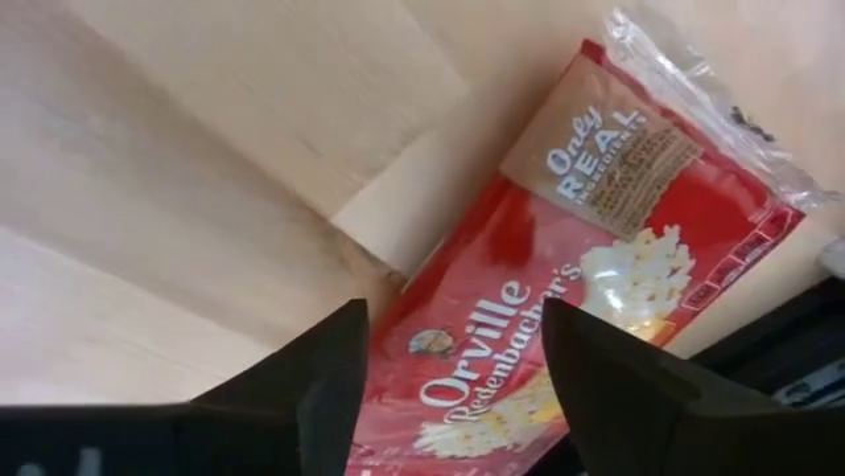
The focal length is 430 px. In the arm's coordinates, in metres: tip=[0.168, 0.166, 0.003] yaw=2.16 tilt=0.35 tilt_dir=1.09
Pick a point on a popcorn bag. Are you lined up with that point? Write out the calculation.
Popcorn bag: at (638, 204)
Spot straight below the gripper: (459, 312)
Error right in the image ~ 0.045 m
Error up in the image ~ 0.025 m
Image right, in the arm's axes = (cos(yaw), sin(yaw)) = (cos(2.16), sin(2.16)) = (-0.556, 0.831)
Image up, in the arm's axes = (-sin(yaw), cos(yaw)) = (-0.831, -0.556)
Move = error right * image right + error up * image up = 0.045 * (-0.556, 0.831) + 0.025 * (-0.831, -0.556) = (-0.046, 0.023) m
Target = tip + move = (0.168, 0.166) + (-0.046, 0.023) = (0.122, 0.189) m
Distance to move = sqrt((-0.046)**2 + 0.023**2) = 0.051 m
Lined up (within 0.02 m)? 0.051 >= 0.02, so no
